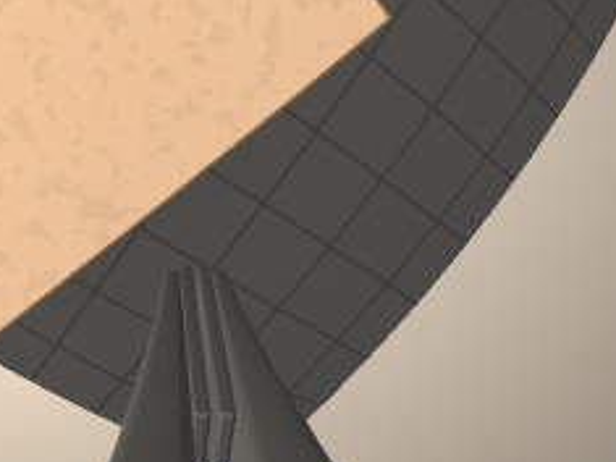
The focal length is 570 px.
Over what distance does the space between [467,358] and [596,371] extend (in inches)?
22.08

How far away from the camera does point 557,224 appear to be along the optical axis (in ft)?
4.483

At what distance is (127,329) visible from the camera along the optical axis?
0.470 feet

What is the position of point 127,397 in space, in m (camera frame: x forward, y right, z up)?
(0.153, -0.050, -0.049)

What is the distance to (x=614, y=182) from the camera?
1366 millimetres

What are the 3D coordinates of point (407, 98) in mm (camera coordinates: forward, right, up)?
(134, 25, 31)

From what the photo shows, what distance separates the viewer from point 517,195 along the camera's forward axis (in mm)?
1298

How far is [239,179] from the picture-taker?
0.133 m

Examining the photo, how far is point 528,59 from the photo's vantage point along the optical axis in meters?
0.138

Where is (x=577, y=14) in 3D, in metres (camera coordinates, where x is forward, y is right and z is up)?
(0.136, 0.077, 0.054)

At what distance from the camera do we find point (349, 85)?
0.129 metres

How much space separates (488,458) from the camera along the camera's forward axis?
1712 millimetres

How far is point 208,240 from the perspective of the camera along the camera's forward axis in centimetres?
13.7
